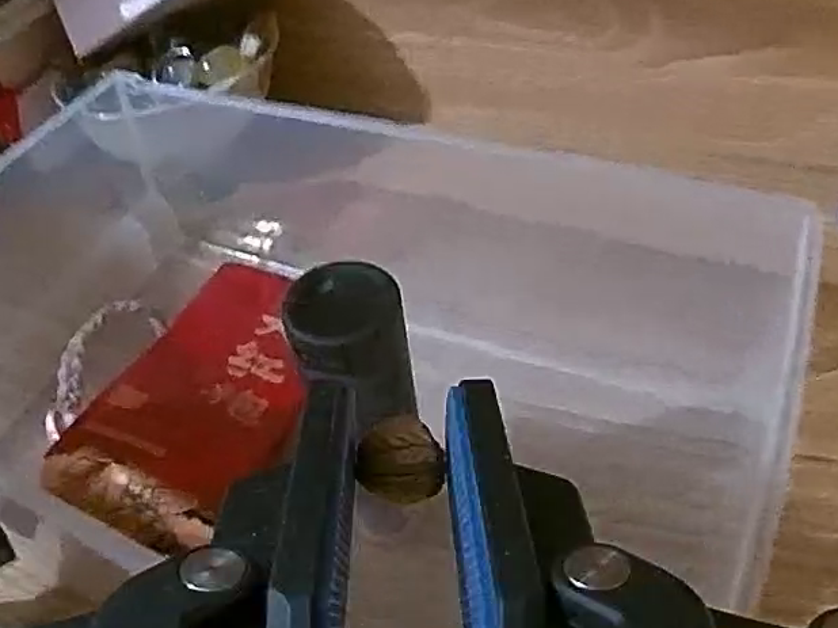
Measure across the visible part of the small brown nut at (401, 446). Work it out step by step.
Actual span ≈ 1.3 cm
Edges: (401, 415), (401, 503)
Span in the image = 503 - 415 = 88 px
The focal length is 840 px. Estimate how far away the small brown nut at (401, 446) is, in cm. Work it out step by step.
Distance = focal length * actual span / span in the image = 840 * 1.3 / 88 = 12.4 cm
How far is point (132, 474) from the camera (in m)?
0.210
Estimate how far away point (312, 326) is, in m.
0.172
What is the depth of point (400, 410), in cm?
18.6
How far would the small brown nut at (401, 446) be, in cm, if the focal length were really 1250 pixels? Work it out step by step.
Distance = focal length * actual span / span in the image = 1250 * 1.3 / 88 = 18.5 cm
